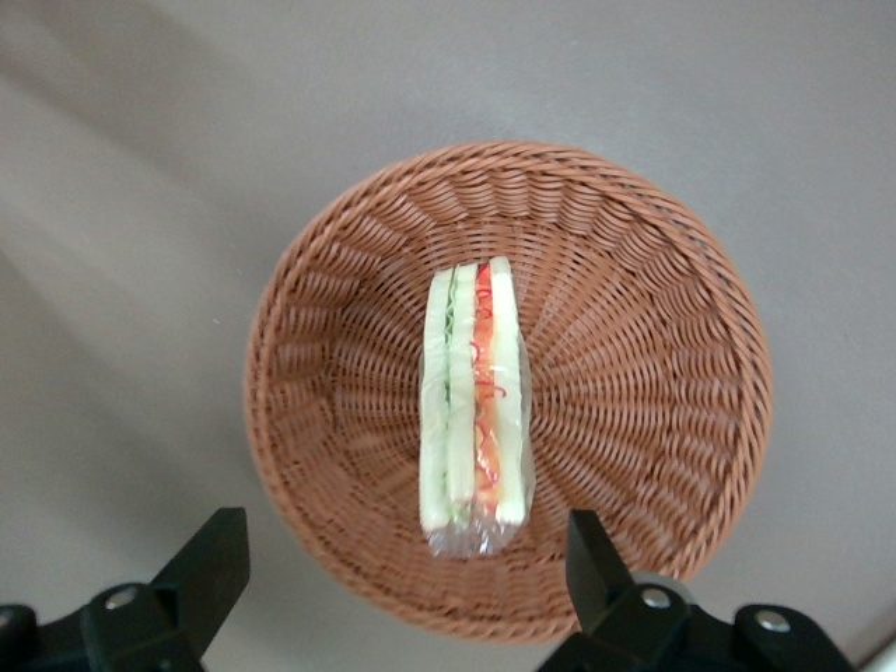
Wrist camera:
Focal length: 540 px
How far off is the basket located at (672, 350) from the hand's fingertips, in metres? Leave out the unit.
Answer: 0.227
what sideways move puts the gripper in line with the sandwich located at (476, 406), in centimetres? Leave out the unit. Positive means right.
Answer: +2.5
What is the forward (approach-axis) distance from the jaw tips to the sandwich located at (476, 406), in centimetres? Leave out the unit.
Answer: 9.8
